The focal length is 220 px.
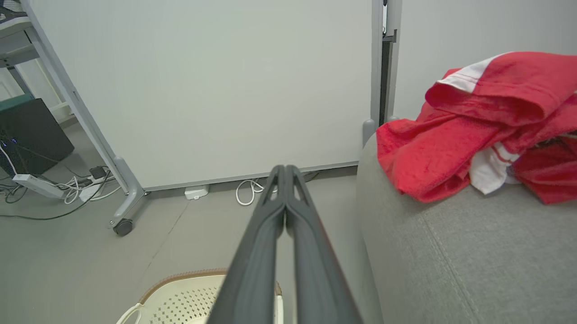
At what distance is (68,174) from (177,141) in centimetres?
134.1

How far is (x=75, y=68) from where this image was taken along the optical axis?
683 mm

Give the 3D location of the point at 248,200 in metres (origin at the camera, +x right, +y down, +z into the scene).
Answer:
(-0.149, 0.158, 0.879)

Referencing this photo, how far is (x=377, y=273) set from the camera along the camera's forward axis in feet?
1.224

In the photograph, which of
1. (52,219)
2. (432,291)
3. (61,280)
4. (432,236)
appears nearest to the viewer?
(432,291)

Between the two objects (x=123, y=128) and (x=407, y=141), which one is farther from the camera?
(x=123, y=128)

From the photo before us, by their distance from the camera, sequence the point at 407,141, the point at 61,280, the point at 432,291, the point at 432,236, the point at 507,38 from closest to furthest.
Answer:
the point at 432,291, the point at 432,236, the point at 407,141, the point at 507,38, the point at 61,280

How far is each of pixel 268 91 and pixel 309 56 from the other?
162 mm

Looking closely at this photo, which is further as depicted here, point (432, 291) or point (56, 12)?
point (56, 12)

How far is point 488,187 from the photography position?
0.237m

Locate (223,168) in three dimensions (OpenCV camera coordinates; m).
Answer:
(-0.248, 0.029, 0.875)

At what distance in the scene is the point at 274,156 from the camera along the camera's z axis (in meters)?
0.839

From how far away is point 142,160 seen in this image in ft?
2.853

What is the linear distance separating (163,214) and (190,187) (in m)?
0.153

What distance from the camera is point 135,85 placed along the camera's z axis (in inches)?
27.93

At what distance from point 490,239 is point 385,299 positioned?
19.0 cm

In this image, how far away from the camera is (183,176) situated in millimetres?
908

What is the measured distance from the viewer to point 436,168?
0.244m

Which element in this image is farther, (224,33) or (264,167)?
(264,167)

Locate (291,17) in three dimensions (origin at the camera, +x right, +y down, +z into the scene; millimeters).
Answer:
(16, -391, 595)

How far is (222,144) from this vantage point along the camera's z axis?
818 millimetres

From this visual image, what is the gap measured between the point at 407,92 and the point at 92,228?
1324 millimetres

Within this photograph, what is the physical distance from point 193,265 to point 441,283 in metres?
0.663
